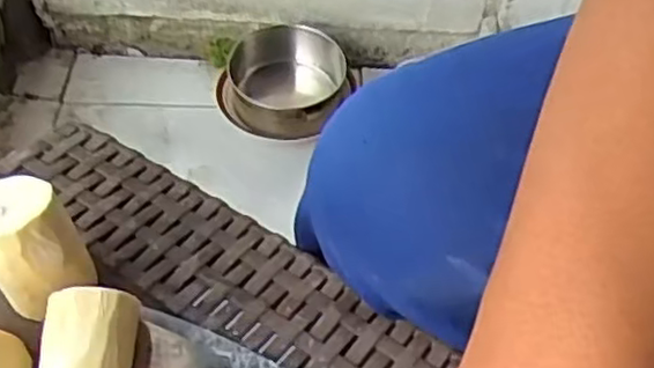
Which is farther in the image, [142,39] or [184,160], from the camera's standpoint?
[142,39]

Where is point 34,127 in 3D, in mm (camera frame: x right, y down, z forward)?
(-369, -71, 1004)

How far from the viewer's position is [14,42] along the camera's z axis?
3.481 feet

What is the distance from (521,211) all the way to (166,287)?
18.9 cm

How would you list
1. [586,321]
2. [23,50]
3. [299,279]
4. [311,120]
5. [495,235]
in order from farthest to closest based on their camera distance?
[23,50]
[311,120]
[299,279]
[495,235]
[586,321]

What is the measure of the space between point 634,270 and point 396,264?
0.400 feet

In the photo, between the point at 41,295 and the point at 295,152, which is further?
the point at 295,152

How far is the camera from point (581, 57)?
0.22 meters

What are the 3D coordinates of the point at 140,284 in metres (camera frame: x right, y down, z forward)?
(-0.082, 0.044, 0.350)

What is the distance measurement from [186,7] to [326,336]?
2.666ft

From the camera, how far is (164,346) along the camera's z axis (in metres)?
0.32

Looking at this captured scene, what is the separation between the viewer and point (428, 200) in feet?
0.93

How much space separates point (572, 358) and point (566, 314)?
0.034 feet

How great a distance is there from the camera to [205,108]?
1.03m

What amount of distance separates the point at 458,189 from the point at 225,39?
849 millimetres

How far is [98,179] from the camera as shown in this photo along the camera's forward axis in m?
0.39

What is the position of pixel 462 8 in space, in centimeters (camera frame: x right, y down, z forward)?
(18.2, -23.5, 105.7)

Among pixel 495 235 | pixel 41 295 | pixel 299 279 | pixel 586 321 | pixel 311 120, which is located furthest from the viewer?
pixel 311 120

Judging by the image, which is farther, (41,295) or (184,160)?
(184,160)

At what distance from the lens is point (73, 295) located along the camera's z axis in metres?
0.31

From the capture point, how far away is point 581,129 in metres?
0.21

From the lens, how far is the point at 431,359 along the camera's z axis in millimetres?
331

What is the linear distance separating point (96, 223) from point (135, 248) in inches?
0.96
